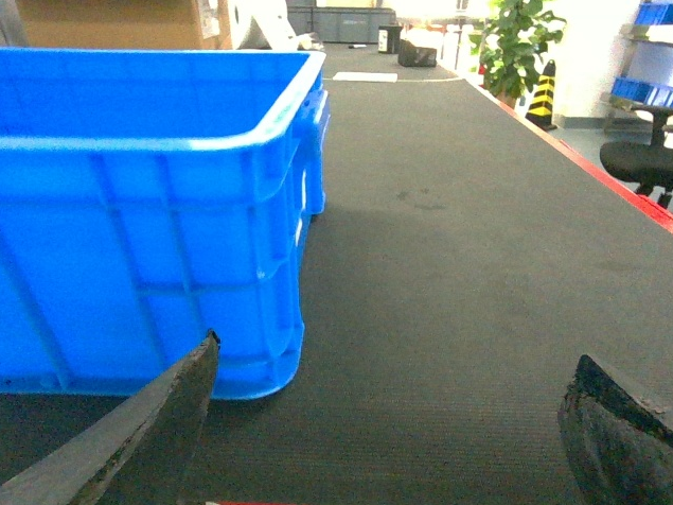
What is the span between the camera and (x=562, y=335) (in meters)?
0.33

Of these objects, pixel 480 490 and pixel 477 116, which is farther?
pixel 477 116

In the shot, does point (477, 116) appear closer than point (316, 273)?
No

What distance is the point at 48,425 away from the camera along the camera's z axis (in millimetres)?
261

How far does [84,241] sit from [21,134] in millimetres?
417

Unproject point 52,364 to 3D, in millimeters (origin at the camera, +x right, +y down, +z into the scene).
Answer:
(-167, 66, 250)

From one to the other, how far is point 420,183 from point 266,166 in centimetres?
46.7

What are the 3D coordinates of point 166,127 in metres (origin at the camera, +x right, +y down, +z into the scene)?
(-0.197, -0.145, 0.498)

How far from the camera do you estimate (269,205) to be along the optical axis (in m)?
0.21

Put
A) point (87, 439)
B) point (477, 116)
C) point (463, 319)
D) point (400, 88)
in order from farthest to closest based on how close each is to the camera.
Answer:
point (400, 88) → point (477, 116) → point (463, 319) → point (87, 439)

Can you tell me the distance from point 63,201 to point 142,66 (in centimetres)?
33.7

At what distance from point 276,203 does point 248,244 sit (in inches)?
1.00

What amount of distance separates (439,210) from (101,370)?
42.1cm

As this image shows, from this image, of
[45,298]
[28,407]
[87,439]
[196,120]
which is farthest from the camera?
[196,120]

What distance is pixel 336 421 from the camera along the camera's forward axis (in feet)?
0.89

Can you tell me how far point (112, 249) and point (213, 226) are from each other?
0.176 feet

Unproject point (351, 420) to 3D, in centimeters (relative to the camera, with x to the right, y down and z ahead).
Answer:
(1.0, 10.9, 27.2)

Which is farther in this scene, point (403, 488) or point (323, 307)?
point (323, 307)

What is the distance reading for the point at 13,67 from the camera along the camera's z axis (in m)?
0.48

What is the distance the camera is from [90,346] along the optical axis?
243mm

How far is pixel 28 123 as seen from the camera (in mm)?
510

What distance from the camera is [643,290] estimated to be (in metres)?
0.39

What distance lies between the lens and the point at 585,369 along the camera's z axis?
92mm
